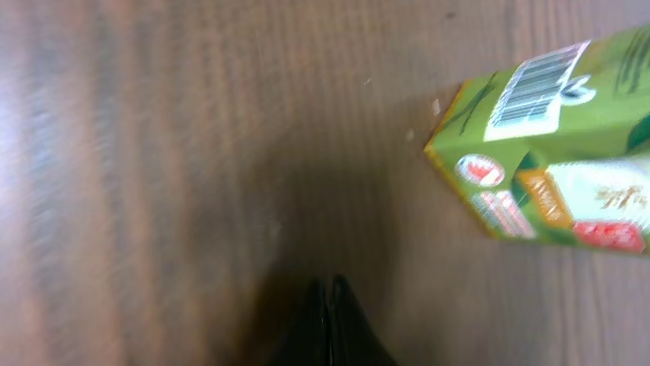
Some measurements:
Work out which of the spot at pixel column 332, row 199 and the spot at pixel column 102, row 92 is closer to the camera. the spot at pixel column 102, row 92
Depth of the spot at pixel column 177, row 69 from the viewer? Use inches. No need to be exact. 3 inches
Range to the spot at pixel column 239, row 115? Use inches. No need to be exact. 3 inches
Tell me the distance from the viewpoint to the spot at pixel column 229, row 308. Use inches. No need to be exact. 3 inches
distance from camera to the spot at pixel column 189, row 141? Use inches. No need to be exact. 3 inches
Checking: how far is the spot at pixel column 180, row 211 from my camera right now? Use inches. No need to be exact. 3 inches
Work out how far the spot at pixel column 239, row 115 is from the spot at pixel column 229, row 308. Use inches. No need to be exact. 2 inches
